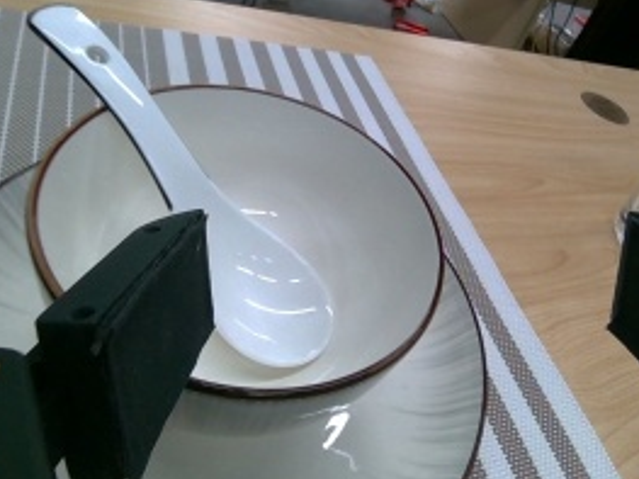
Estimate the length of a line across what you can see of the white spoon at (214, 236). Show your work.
Actual size ≈ 13.8 cm
Edge pixels: (34, 11), (312, 359)
Size in the image = √((312 - 34)² + (359 - 11)²) = 445 px
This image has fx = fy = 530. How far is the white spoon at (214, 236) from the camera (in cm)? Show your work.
Distance = focal length × actual size / size in the image = 530 × 13.8 / 445 = 16.4 cm
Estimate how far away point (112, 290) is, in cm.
6.9
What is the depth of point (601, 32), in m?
1.478
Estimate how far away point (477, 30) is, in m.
2.193
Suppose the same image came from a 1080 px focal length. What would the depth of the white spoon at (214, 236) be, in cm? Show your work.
Distance = focal length × actual size / size in the image = 1080 × 13.8 / 445 = 33.5 cm
